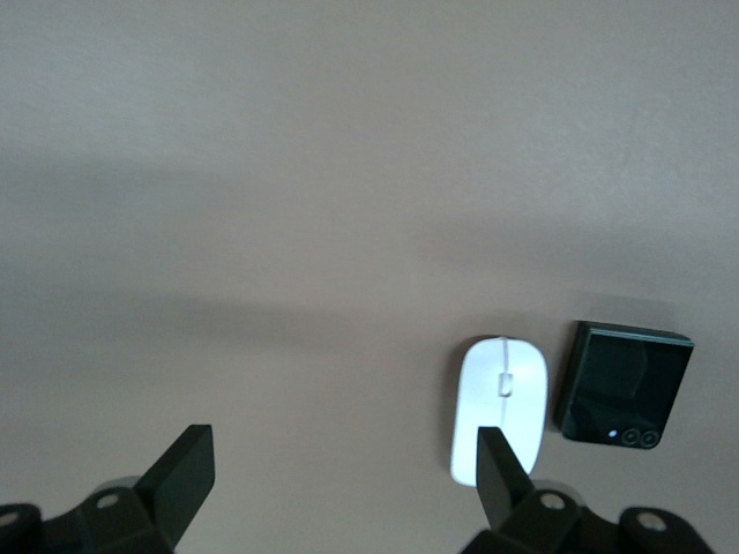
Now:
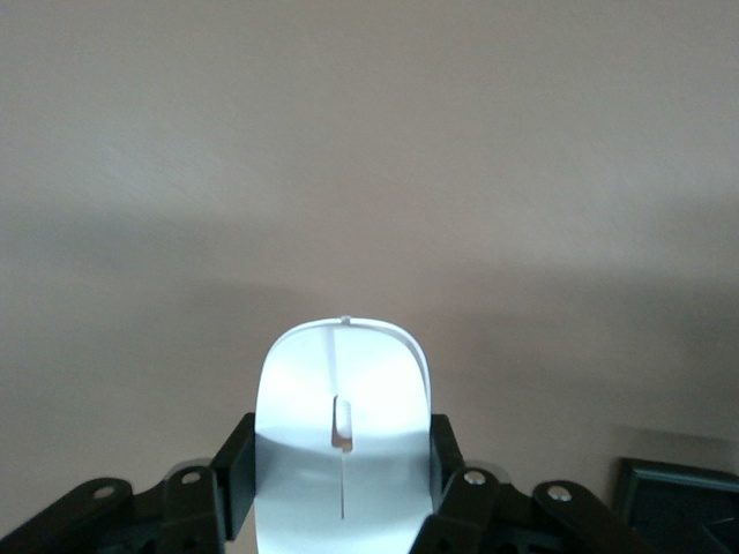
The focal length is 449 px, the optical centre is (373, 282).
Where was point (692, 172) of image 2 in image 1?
[661, 47]
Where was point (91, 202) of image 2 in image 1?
[62, 65]
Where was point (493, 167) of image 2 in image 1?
[474, 38]
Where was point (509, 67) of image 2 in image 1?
out of view
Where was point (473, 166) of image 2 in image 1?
[455, 36]
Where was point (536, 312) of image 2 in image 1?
[509, 184]
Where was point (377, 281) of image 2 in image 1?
[359, 152]
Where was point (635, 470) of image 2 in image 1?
[591, 329]
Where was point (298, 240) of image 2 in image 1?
[281, 110]
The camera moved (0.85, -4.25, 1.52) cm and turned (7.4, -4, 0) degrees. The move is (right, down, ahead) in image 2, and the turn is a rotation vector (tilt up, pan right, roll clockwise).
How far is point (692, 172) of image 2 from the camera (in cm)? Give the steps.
In image 1: (661, 47)
Lens distortion: small
With the camera's turn undone = (661, 47) rotated by (-7.4, 4, 0) degrees = (689, 108)
Disparity in y = 108 - 172 = -64 px
Pixels from centre = 108 - 282 = -174 px
Depth = (focal length * move down - pixels from centre * move ahead) / disparity = (449 * (-4.25) - (-174) * 1.52) / (-64) = (-1908.25 - (-264.48)) / (-64) = -1643.77 / (-64) = 25.7 cm
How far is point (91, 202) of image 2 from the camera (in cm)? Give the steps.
In image 1: (62, 65)
Lens distortion: small
With the camera's turn undone = (62, 65) rotated by (-7.4, 4, 0) degrees = (120, 140)
Disparity in y = 140 - 202 = -62 px
Pixels from centre = 140 - 282 = -142 px
Depth = (focal length * move down - pixels from centre * move ahead) / disparity = (449 * (-4.25) - (-142) * 1.52) / (-62) = (-1908.25 - (-215.84)) / (-62) = -1692.41 / (-62) = 27.3 cm
